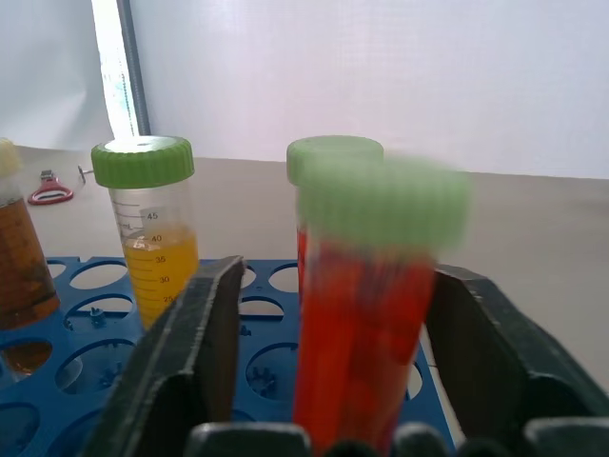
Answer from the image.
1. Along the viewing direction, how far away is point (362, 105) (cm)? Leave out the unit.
77.2
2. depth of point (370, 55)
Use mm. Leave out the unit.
735
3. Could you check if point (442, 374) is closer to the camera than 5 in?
Yep.
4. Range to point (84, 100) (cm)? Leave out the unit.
86.0
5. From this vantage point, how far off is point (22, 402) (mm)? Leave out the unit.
125
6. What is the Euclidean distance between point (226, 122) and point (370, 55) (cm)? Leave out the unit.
34.3
